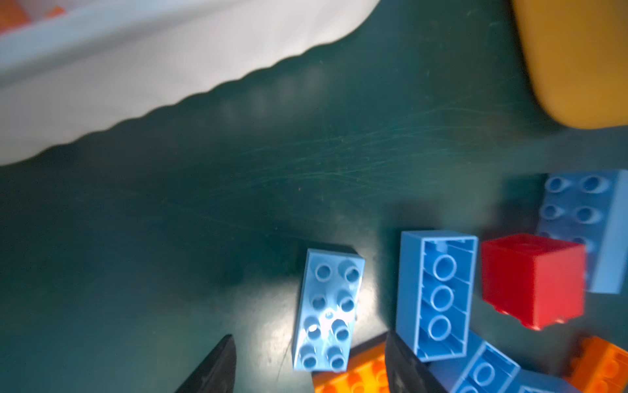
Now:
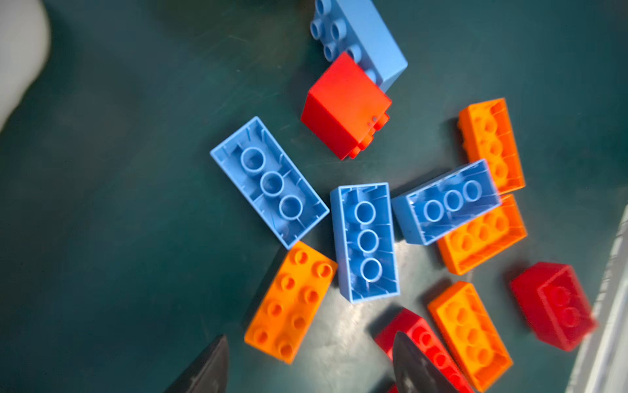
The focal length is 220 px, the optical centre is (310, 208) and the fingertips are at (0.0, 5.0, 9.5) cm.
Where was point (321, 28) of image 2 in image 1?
[565, 188]
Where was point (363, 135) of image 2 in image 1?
[543, 323]
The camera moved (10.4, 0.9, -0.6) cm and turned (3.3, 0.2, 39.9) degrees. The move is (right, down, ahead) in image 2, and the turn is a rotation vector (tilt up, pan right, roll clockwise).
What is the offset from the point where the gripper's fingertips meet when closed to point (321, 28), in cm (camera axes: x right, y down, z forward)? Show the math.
In image 1: (565, 188)
Lens distortion: small
Without the rotation = (565, 188) rotated by (-3.3, -0.2, -39.9) degrees = (491, 46)
Parallax in x = 491 − 321 = 170 px
Pixels from centre = 491 − 310 = 181 px
Depth = (focal length × move right − pixels from centre × move ahead) ÷ parallax = (220 × 10.4 − 181 × (-0.6)) ÷ 170 = (2288 − (-108.6)) ÷ 170 = 2396.6 ÷ 170 = 14.1 cm
Right of the camera ≈ 0.7 cm
Down from the camera ≈ -10.9 cm
From the fingertips = (right, down, depth) − fingertips = (0.7, -10.9, 14.1) − (0.0, 5.0, 9.5) = (0.7, -15.9, 4.6) cm
Between the fingers? no
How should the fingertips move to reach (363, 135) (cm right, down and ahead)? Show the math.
In image 1: (543, 323)
Lens distortion: small
Without the rotation = (543, 323) rotated by (-3.3, -0.2, -39.9) degrees = (567, 158)
Parallax in x = 567 − 363 = 204 px
Pixels from centre = 567 − 310 = 257 px
Depth = (focal length × move right − pixels from centre × move ahead) ÷ parallax = (220 × 10.4 − 257 × (-0.6)) ÷ 204 = (2288 − (-154.2)) ÷ 204 = 2442.2 ÷ 204 = 12.0 cm
Right of the camera ≈ 2.9 cm
Down from the camera ≈ -3.8 cm
From the fingertips = (right, down, depth) − fingertips = (2.9, -3.8, 12.0) − (0.0, 5.0, 9.5) = (2.9, -8.8, 2.5) cm
Between the fingers? no
